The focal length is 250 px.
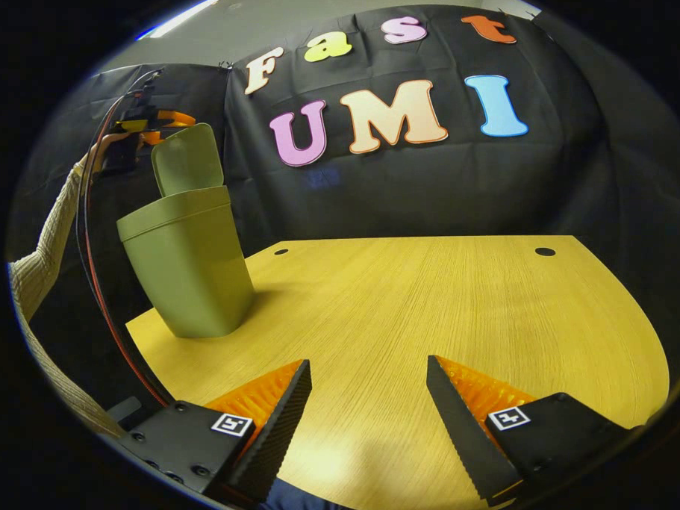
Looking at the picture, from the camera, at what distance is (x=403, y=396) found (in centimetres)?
22.3

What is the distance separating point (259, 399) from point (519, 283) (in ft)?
1.582

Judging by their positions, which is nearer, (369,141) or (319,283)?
(319,283)

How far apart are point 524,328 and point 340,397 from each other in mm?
278

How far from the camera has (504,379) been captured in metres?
0.197

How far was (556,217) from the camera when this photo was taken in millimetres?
582

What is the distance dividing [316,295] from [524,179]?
750mm

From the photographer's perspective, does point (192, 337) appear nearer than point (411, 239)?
Yes

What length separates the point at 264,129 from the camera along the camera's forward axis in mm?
942

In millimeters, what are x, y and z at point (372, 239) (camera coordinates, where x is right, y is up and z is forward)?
(110, 63, 841)

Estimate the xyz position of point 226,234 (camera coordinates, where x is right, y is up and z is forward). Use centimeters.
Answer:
(-22.4, 4.9, 44.9)

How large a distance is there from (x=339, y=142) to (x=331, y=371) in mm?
854

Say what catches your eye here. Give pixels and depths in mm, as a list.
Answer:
- olive-green bin [187,271]: 357 mm
- booth wall [457,178]: 706 mm
- counter [427,313]: 372 mm

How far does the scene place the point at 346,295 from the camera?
1.603 ft

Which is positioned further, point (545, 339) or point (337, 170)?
point (337, 170)

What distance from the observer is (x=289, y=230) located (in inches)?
42.57

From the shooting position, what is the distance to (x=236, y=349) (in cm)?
36.9

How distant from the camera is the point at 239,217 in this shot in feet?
3.975
